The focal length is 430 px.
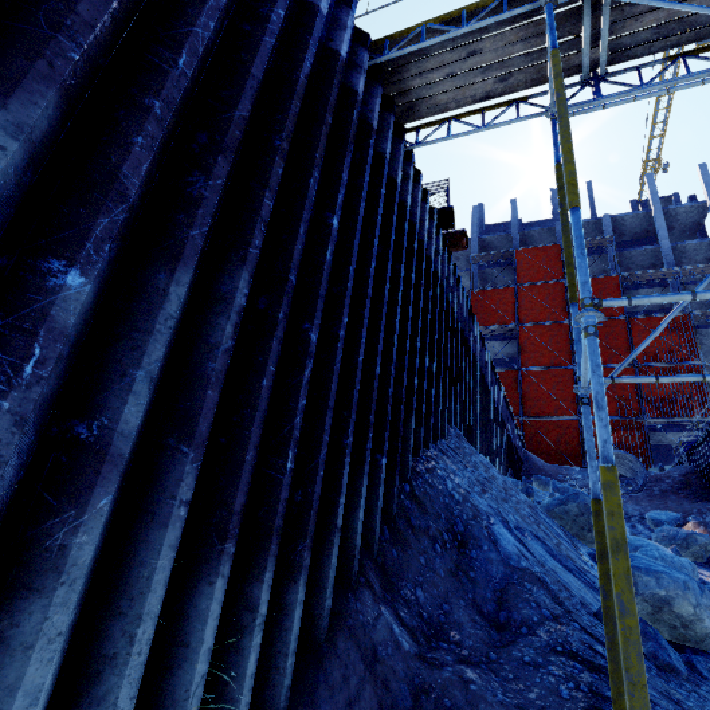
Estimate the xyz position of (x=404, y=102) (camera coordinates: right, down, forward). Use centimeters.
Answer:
(78, -394, 641)

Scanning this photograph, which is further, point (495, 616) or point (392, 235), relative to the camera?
point (392, 235)

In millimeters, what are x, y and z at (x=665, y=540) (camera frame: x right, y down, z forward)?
(9067, 5351, 12883)

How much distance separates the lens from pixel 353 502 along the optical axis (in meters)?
4.56

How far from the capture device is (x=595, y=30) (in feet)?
17.0

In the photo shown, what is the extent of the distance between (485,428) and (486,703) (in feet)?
31.5

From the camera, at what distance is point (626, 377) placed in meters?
4.03

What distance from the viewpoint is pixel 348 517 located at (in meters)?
4.49

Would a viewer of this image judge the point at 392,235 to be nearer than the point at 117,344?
No

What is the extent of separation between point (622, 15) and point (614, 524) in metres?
6.03

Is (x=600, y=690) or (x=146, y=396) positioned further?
(x=600, y=690)

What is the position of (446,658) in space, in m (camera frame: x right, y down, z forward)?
(0.82, 2.71, 4.06)

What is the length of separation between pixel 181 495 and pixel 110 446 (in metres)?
0.55

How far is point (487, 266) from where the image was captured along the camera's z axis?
1665 inches

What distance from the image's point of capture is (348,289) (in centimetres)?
454

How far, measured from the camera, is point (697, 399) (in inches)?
1146

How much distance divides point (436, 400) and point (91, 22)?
22.6 ft

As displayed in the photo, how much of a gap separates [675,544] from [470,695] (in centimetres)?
1251

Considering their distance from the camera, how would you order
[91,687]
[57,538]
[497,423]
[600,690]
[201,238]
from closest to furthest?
[57,538], [91,687], [201,238], [600,690], [497,423]

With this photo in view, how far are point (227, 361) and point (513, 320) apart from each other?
3687 cm

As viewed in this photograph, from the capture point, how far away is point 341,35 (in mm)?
4760

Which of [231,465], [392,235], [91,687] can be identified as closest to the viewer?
[91,687]

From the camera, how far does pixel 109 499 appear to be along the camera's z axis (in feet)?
6.79
